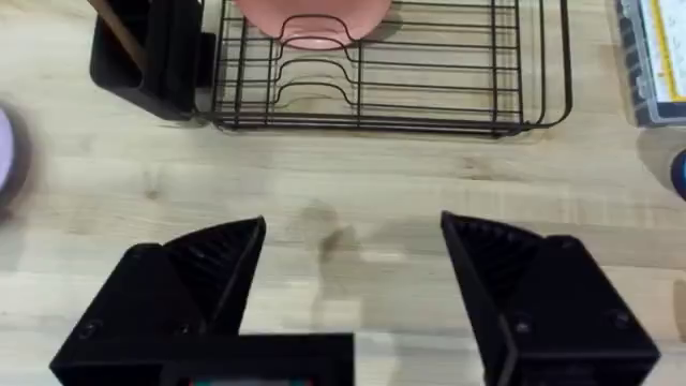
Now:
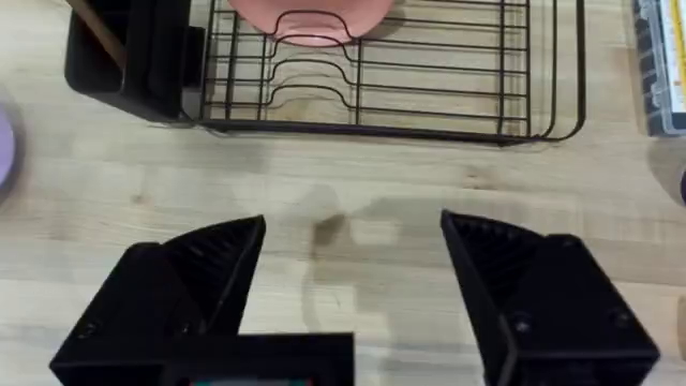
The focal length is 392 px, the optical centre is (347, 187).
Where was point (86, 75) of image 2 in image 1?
[109, 71]
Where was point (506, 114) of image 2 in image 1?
[500, 107]
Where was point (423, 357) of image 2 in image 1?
[427, 342]
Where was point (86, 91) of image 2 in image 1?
[108, 86]
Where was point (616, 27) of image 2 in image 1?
[601, 26]
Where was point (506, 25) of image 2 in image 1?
[497, 25]
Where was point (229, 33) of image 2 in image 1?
[238, 39]
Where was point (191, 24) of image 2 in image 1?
[203, 30]
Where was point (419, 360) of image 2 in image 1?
[423, 345]
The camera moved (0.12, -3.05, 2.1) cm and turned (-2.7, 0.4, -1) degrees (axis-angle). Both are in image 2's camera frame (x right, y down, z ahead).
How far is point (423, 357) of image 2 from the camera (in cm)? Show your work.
Match in image 1: (427, 342)
Lens distortion: small
With the camera's turn undone = (427, 342) rotated by (2.7, -0.4, 1) degrees = (420, 322)
Disparity in y = 322 - 357 = -35 px
Pixels from centre = 322 - 187 = 135 px
Depth = (focal length * move down - pixels from centre * move ahead) / disparity = (392 * (-3.05) - 135 * 2.1) / (-35) = (-1195.6 - 283.5) / (-35) = -1479.1 / (-35) = 42.3 cm
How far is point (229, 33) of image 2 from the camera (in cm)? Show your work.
Match in image 1: (238, 39)
Lens distortion: small
With the camera's turn undone = (238, 39) rotated by (2.7, -0.4, 1) degrees = (236, 15)
Disparity in y = 15 - 33 = -18 px
Pixels from centre = 15 - 187 = -172 px
Depth = (focal length * move down - pixels from centre * move ahead) / disparity = (392 * (-3.05) - (-172) * 2.1) / (-18) = (-1195.6 - (-361.2)) / (-18) = -834.4 / (-18) = 46.4 cm
